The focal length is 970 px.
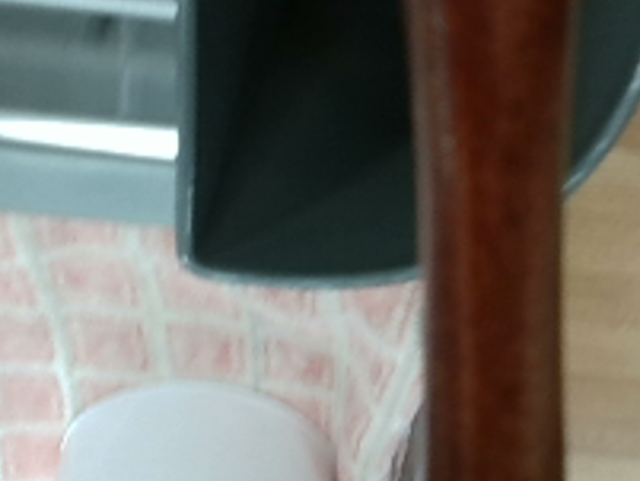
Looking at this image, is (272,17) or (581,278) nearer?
(272,17)

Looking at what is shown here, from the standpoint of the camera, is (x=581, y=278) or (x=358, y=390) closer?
(x=358, y=390)

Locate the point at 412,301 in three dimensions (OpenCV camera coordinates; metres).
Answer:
(0.018, 0.012, 0.188)

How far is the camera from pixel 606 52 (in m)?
0.115

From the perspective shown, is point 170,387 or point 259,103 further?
point 170,387

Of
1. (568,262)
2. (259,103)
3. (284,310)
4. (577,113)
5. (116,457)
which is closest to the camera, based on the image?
(577,113)

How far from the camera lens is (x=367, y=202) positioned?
14.4 centimetres

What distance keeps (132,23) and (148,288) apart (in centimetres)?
6.0

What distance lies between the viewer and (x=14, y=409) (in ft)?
0.831

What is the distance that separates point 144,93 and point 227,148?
36 mm

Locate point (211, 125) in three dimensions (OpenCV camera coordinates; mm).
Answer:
(-14, -15, 130)

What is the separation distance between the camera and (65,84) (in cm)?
17.3

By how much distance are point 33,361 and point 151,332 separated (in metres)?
0.031

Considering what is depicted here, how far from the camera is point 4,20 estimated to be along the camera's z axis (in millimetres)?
190

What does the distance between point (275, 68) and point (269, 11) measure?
12 millimetres

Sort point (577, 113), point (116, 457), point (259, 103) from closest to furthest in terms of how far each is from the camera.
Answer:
point (577, 113), point (259, 103), point (116, 457)

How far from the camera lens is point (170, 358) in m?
0.238

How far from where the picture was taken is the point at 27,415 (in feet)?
0.836

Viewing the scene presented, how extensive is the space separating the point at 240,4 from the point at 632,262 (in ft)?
0.780

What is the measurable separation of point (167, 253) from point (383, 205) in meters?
0.075

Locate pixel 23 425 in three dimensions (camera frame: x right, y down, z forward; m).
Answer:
(-0.074, 0.046, 0.257)

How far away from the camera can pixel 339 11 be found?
19.0 cm

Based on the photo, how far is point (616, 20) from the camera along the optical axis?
11.3cm
